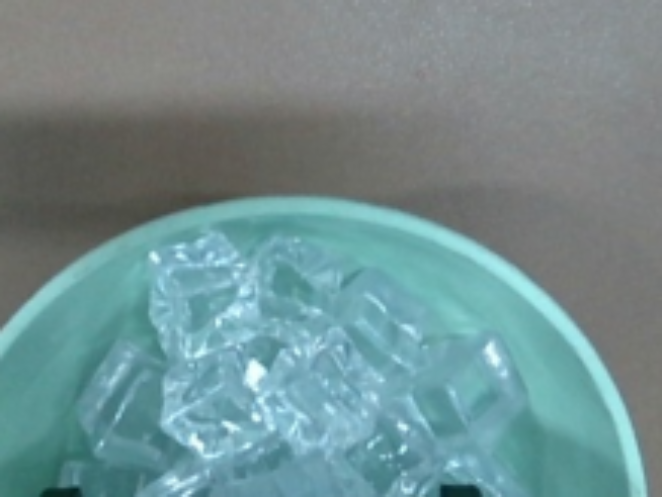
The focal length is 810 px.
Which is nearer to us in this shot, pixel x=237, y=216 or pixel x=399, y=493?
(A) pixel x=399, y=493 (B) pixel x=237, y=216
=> B
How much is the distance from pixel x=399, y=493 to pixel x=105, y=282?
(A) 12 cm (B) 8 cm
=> B
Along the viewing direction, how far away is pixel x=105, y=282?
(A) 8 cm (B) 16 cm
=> B
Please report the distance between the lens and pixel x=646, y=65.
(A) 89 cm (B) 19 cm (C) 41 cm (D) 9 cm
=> B
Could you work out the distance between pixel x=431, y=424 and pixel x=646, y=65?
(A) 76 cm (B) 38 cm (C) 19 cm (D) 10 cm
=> D
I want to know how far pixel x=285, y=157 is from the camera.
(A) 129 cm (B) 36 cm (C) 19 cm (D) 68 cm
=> C
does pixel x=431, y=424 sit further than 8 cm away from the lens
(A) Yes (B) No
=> A
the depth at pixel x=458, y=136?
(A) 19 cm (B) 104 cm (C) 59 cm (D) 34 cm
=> A
